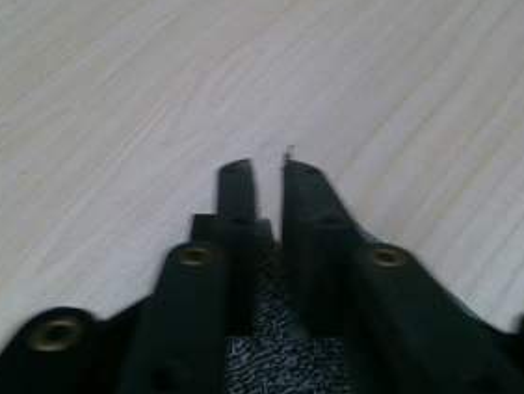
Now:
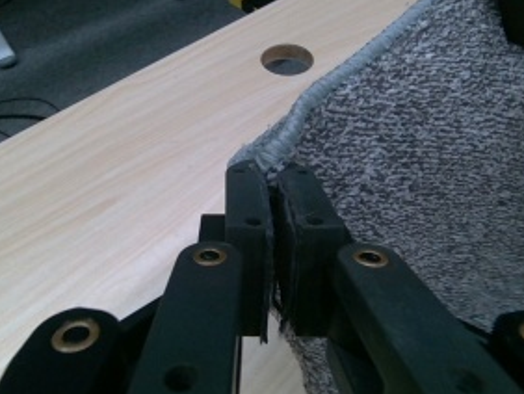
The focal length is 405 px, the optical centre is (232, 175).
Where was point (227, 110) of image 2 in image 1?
[89, 52]
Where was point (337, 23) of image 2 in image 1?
out of view
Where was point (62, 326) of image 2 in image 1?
on the gripper
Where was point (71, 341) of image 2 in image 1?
on the gripper
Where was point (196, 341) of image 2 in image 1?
on the gripper
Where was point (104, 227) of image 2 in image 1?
out of view
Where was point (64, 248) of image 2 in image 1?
out of view
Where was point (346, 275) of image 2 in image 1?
on the gripper
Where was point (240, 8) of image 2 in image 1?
out of view
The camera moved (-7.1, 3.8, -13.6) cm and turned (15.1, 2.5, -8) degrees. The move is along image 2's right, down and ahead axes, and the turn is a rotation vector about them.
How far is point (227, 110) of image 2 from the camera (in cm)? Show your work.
Same point in image 1: (89, 52)
Lens distortion: small
With the camera's turn undone = (89, 52) rotated by (-15.1, -2.5, 8) degrees = (87, 142)
Parallax in x = 87 - 227 = -140 px
Pixels from centre = 87 - 232 = -145 px
Depth = (focal length × move right - pixels from centre × move ahead) / parallax = (405 × (-7.1) - (-145) × (-13.6)) / (-140) = (-2875.5 - 1972) / (-140) = -4847.5 / (-140) = 34.6 cm
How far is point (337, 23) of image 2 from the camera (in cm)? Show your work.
Same point in image 1: out of view, so can't triangulate
Estimated depth ≈ 42.2 cm
